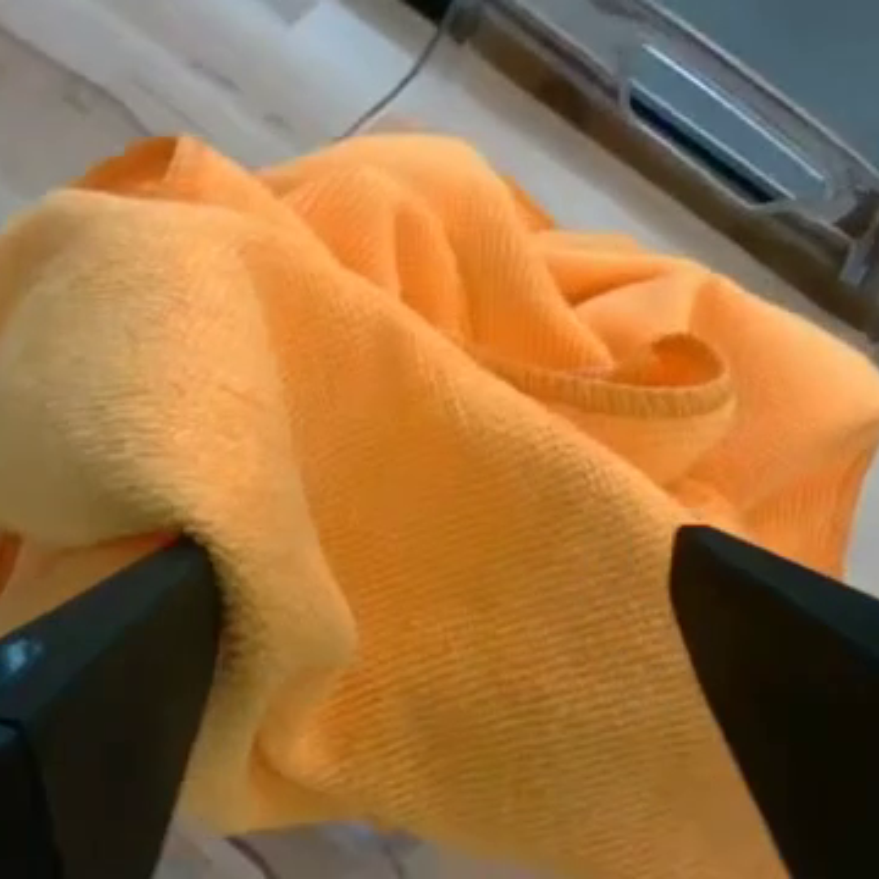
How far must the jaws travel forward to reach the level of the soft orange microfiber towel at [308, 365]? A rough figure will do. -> That'd be 0.03 meters.
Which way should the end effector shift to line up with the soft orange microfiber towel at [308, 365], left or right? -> The answer is left.
